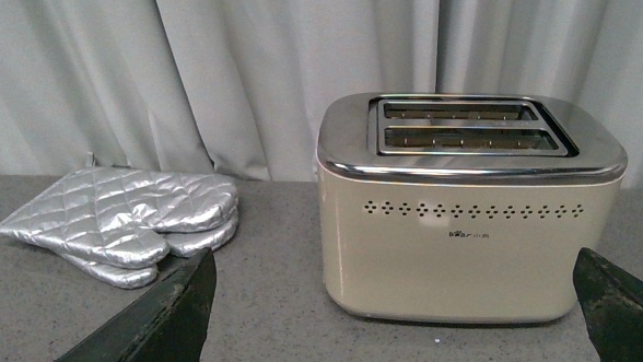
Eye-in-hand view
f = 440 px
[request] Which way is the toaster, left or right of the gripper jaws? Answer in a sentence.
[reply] The side of the gripper that the toaster is on is the right.
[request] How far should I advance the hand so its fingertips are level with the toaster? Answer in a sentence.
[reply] Along the tool axis, the toaster sits beyond the tool tip by 0.19 m.
